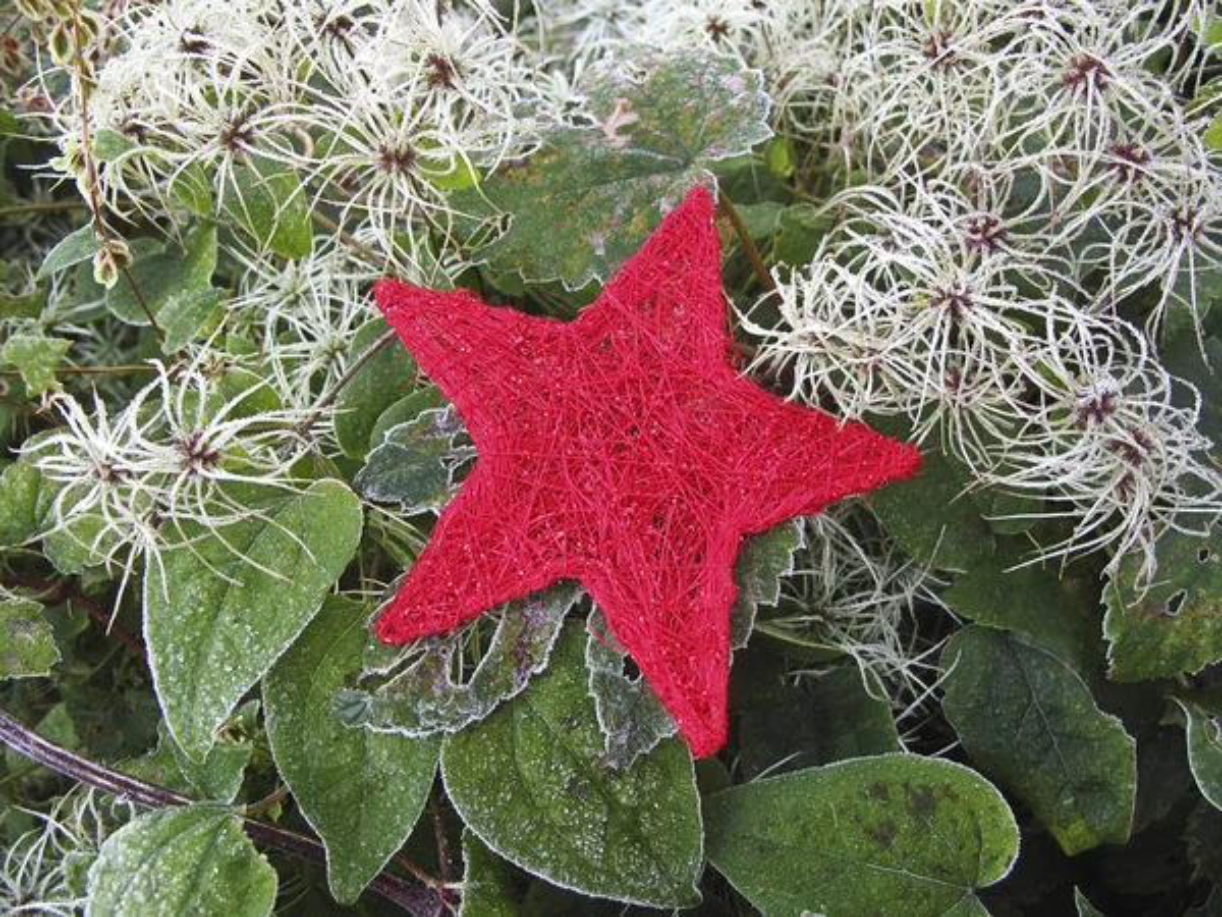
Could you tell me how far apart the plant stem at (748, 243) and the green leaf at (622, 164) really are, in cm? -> 3.6 cm
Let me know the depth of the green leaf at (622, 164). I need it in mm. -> 433 mm
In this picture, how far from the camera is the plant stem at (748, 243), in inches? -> 16.8 in
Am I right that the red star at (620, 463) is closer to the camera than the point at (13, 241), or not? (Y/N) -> Y
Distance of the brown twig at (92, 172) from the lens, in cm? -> 41.1 cm
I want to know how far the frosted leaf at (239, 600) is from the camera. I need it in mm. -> 388 mm
